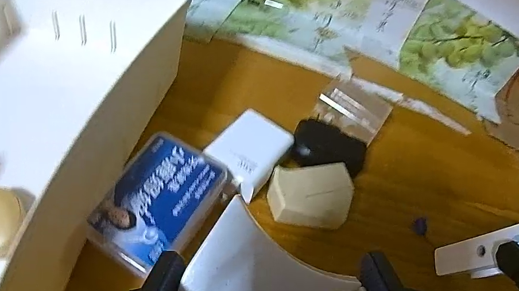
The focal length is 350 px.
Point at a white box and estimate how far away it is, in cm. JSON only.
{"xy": [251, 150], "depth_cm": 24.8}
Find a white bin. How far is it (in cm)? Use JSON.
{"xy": [119, 116], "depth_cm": 20.0}
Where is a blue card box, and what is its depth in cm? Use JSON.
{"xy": [159, 201], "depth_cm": 20.4}
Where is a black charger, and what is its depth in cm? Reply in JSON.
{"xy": [326, 144], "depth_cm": 27.2}
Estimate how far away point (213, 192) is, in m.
0.218
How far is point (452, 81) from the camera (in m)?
0.408
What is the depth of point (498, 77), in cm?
38.8
